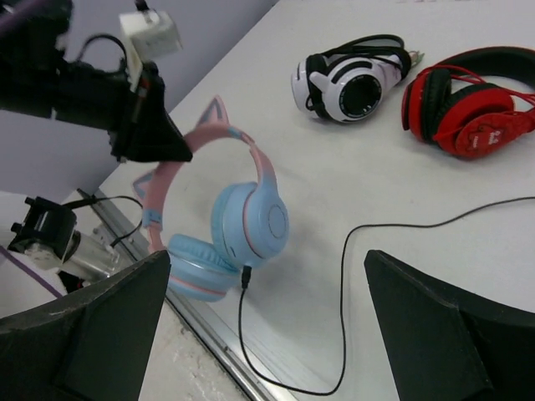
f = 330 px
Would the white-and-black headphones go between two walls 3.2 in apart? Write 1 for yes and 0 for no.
0
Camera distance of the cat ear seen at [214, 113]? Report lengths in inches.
Looks like 16.1 in.
